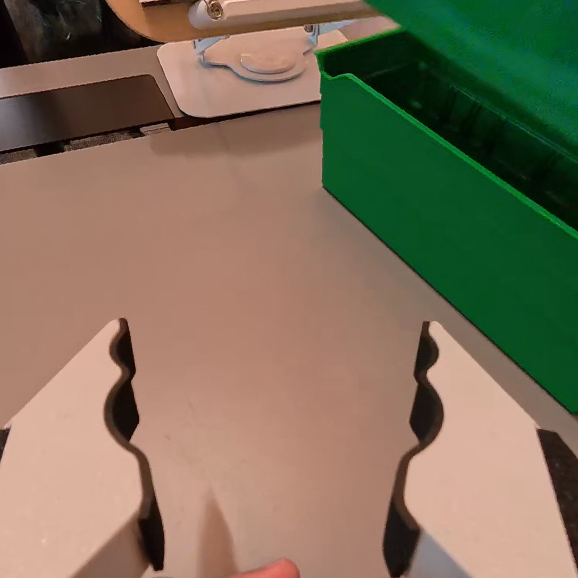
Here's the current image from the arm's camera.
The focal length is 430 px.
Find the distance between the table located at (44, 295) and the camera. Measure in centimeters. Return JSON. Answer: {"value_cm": 30.4}
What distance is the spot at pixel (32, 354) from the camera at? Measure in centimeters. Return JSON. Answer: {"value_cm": 27.1}
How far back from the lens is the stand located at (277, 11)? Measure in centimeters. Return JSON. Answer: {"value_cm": 37.2}
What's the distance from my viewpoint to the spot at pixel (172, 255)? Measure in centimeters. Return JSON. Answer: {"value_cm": 33.7}
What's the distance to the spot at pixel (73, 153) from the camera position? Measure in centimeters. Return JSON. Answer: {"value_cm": 41.5}
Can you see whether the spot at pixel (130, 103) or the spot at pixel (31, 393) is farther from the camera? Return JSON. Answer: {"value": "spot at pixel (130, 103)"}
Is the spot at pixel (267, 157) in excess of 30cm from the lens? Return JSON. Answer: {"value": true}
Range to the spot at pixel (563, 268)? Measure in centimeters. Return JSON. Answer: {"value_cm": 22.5}
